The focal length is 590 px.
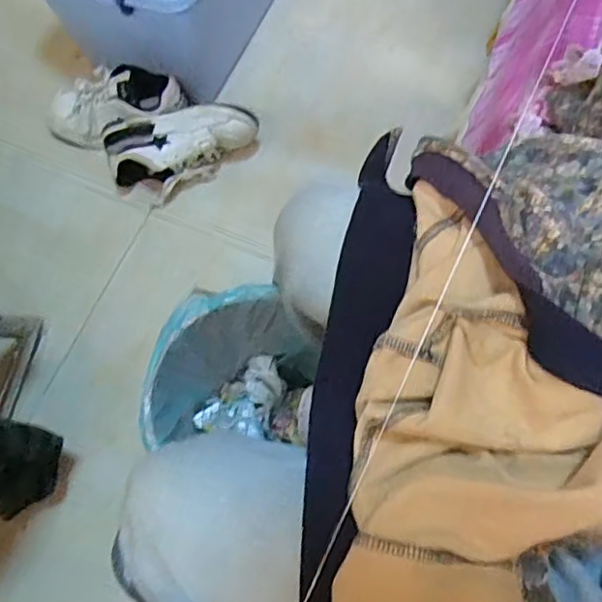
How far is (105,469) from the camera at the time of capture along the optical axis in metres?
0.955

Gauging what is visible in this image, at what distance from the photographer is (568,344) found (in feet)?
1.134

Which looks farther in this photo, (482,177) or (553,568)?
(482,177)

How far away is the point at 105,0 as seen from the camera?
85.9 cm

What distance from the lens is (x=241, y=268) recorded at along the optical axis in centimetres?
103.5

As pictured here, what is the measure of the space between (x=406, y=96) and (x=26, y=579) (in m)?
1.090

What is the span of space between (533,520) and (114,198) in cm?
91.9

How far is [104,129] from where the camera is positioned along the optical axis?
3.429 ft

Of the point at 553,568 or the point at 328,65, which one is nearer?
the point at 553,568

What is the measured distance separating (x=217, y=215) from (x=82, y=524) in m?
0.557

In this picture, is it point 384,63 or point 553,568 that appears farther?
point 384,63

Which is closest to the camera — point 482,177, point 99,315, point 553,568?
point 553,568

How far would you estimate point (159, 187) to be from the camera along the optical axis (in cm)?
103.9

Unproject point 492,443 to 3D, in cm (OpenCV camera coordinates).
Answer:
(11.0, 8.2, 34.1)

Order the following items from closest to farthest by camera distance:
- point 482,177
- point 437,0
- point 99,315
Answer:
point 482,177 → point 99,315 → point 437,0

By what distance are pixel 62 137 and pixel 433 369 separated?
37.92 inches

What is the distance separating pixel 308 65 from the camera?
1168 millimetres

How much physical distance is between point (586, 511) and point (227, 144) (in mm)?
858

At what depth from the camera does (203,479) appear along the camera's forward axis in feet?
1.315

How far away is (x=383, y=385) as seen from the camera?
36.1 centimetres

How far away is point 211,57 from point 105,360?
0.583 meters

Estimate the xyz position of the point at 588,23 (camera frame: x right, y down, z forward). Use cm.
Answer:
(30.1, -29.0, 61.9)

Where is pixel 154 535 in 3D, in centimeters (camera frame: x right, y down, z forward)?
(-9.5, 15.2, 38.3)
